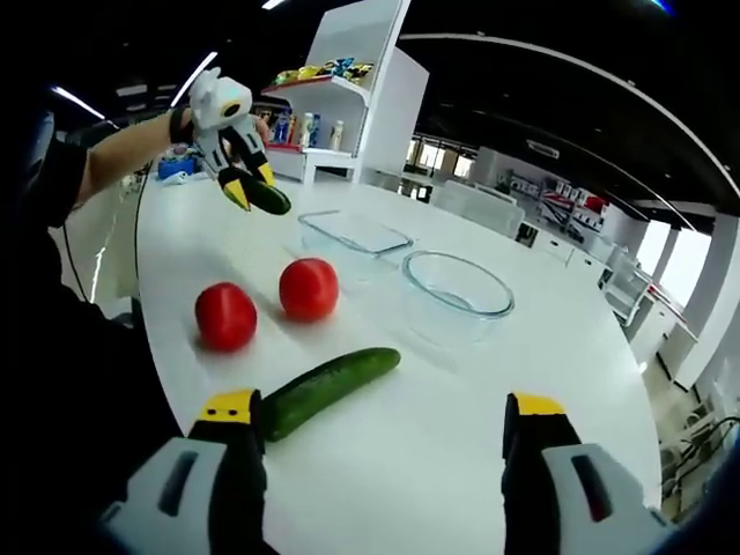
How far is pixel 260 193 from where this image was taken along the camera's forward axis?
27.3 centimetres

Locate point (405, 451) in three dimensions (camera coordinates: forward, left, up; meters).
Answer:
(0.166, -0.017, -0.144)

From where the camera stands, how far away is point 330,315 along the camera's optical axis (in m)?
0.301

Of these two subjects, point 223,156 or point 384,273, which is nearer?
point 223,156

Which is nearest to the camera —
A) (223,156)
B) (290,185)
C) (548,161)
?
(223,156)

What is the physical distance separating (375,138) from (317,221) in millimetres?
2747

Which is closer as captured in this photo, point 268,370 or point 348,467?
point 348,467

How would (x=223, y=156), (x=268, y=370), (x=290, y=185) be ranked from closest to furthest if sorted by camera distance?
(x=268, y=370), (x=223, y=156), (x=290, y=185)

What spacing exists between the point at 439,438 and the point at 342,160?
1.234m

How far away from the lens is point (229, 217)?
1.678 feet

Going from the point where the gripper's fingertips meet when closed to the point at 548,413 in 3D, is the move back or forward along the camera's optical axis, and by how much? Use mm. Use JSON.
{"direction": "back", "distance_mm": 57}

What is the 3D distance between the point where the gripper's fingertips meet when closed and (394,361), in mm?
109

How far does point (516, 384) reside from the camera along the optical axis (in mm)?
254

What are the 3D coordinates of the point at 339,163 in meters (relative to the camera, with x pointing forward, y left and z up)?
(1.124, 0.228, 0.582)

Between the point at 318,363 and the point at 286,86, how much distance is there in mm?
1426

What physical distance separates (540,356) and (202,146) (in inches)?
22.54

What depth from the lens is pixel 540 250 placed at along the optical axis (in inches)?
77.59

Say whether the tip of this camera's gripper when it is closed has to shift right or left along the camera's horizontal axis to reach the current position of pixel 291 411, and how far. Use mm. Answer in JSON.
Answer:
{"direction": "left", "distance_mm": 79}

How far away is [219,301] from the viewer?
0.621ft

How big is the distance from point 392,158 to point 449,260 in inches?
126.48

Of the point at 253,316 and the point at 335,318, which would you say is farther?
the point at 335,318

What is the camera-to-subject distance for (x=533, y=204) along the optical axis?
20.392 feet

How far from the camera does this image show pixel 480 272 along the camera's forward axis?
38.1 cm

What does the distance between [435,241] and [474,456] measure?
0.570 metres

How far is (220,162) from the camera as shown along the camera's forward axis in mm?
239

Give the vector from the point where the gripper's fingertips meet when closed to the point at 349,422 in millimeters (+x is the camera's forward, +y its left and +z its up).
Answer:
(54, 41, -68)

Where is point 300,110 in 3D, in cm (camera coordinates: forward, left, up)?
(123.1, 54.5, 108.5)
